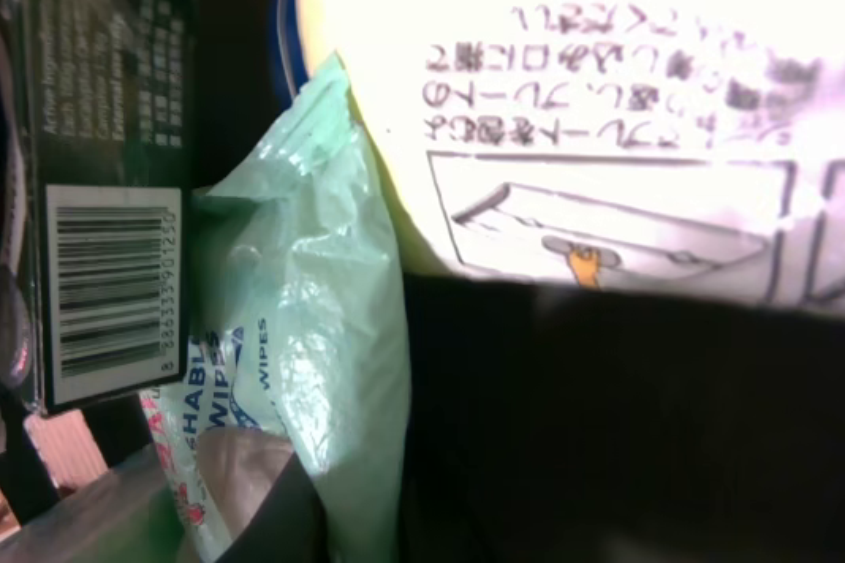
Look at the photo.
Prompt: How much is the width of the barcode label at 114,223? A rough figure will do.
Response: 2 cm

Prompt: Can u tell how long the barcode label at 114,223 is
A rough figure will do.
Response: 3 cm

